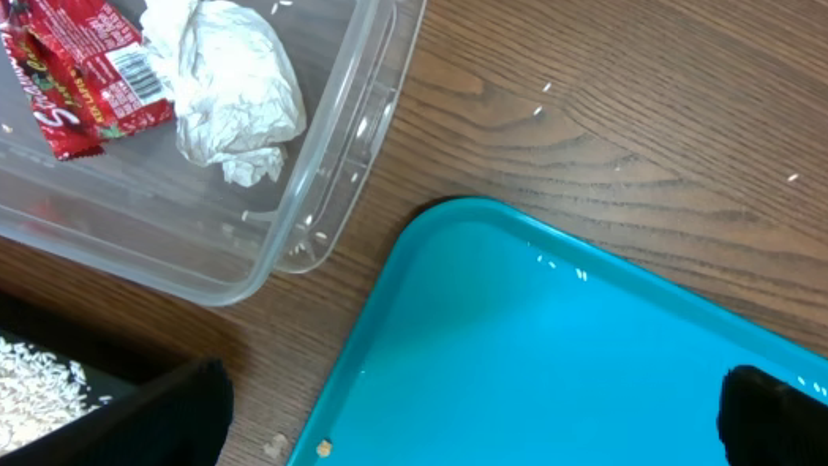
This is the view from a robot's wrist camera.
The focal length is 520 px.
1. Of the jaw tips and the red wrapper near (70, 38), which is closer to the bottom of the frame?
the jaw tips
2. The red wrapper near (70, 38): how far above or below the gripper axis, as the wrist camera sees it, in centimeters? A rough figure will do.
up 4
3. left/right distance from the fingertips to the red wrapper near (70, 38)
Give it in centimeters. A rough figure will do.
left 19
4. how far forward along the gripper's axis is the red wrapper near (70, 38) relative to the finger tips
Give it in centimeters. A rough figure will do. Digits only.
18
